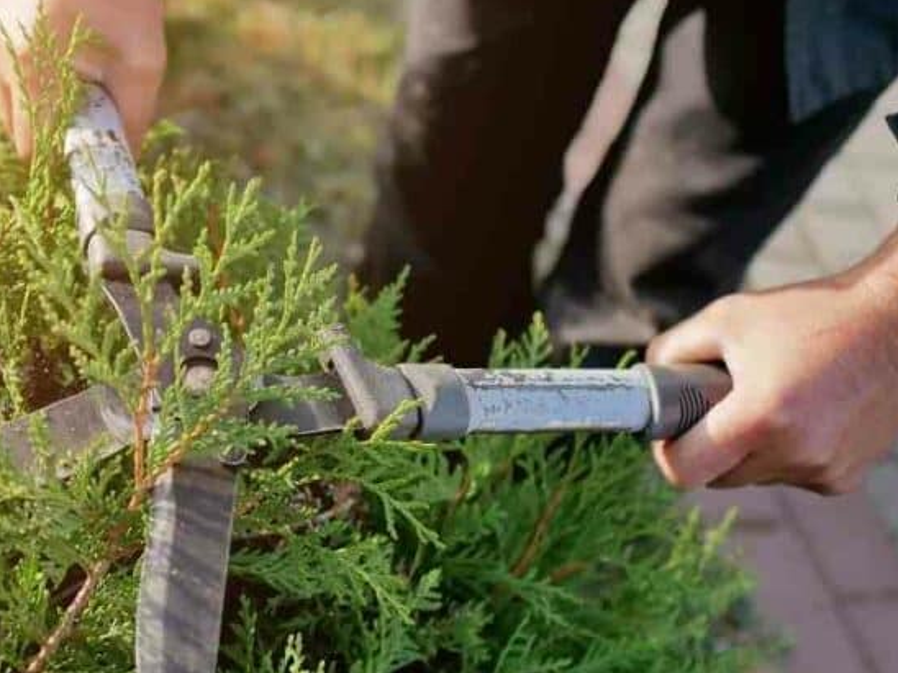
the surface at [864, 364] depth (from camera)	99.0 centimetres
the surface at [775, 393] or the surface at [197, 605] nearer camera	the surface at [197, 605]
the hedge shears at [202, 478] / the metal handle shaft at [562, 398] distance	21.2 centimetres
distance camera to the hedge shears	80.0 centimetres
the metal handle shaft at [562, 398] depth from viewpoint	90.9 centimetres
